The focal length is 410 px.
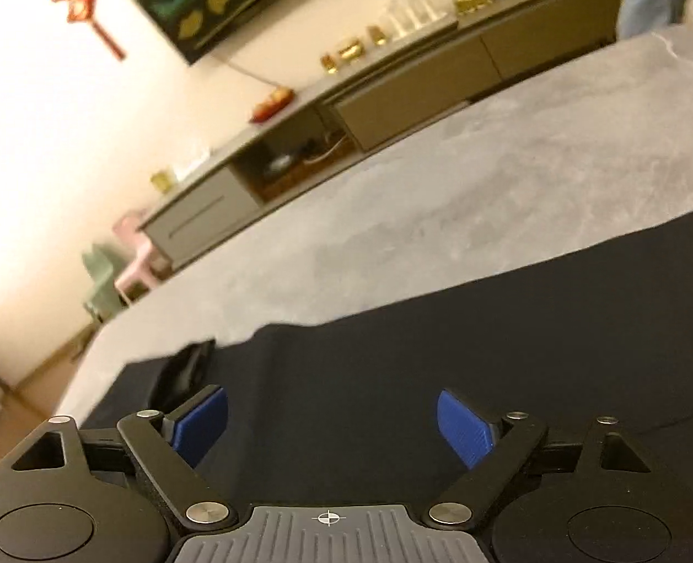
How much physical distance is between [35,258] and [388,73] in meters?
2.750

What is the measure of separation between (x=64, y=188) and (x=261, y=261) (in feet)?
7.603

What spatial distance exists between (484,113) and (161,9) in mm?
1618

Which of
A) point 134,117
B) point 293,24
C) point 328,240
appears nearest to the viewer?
point 328,240

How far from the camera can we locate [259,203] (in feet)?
5.556

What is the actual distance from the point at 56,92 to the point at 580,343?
2517 millimetres

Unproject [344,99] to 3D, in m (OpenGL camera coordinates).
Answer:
(-0.005, 0.642, -1.362)

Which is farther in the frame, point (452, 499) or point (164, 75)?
point (164, 75)

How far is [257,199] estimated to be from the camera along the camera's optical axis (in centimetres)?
168.6

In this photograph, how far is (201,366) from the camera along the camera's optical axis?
15.77 inches

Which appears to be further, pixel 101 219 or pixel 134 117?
pixel 101 219

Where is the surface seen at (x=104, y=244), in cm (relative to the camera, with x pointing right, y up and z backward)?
(-156.2, 25.9, -234.9)

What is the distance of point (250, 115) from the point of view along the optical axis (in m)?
1.798

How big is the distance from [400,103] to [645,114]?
3.768 feet

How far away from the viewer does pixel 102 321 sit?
2438mm

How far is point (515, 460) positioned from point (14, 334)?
4.538 meters

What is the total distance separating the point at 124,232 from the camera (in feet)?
7.167

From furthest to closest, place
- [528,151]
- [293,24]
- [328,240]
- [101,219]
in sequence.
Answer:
[101,219] → [293,24] → [328,240] → [528,151]

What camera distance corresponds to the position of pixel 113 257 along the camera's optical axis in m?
2.418

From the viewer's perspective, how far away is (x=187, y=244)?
6.178ft

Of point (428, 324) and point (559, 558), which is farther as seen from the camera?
point (428, 324)

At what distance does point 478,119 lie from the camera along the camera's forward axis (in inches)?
18.57

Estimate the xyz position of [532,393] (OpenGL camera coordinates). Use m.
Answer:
(0.098, -0.058, -0.196)
